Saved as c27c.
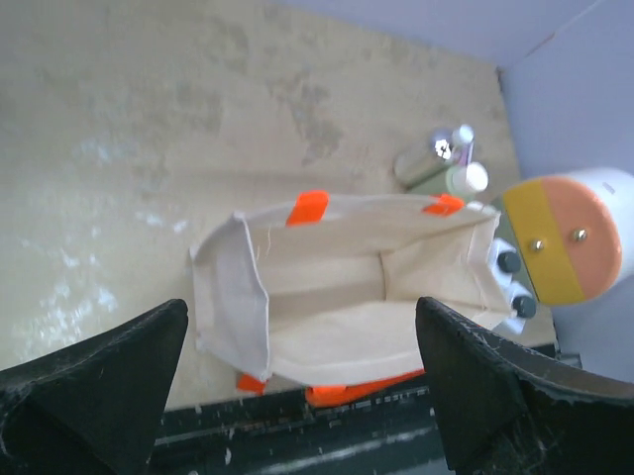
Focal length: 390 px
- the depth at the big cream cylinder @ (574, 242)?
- 24.8 inches
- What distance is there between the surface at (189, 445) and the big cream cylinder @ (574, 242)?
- 25.9 inches
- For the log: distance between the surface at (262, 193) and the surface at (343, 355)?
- 12.4 inches
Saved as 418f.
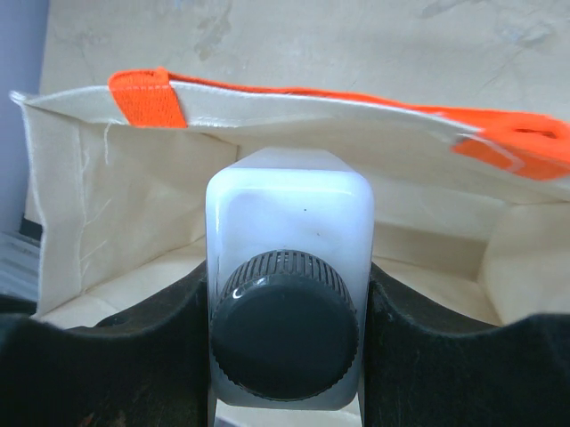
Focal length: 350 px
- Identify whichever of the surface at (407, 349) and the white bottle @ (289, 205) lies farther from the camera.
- the white bottle @ (289, 205)
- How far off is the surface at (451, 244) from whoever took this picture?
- 14.4 inches
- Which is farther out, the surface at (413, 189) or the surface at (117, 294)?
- the surface at (413, 189)
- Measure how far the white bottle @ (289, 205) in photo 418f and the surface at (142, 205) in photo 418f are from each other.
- 8.9 inches
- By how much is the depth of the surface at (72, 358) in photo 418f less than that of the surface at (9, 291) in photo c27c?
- 16.1 inches
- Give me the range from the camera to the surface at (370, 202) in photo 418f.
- 3.7 inches
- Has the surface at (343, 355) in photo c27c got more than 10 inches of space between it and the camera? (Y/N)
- Y
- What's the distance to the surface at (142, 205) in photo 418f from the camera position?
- 11.2 inches
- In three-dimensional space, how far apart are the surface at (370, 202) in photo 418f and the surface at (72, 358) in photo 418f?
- 2.9 inches
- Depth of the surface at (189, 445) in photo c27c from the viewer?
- 19.5 inches
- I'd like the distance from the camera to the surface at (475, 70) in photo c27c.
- 37.5 inches
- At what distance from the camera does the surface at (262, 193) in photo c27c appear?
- 24.6 inches
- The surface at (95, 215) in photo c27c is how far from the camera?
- 20.3 inches
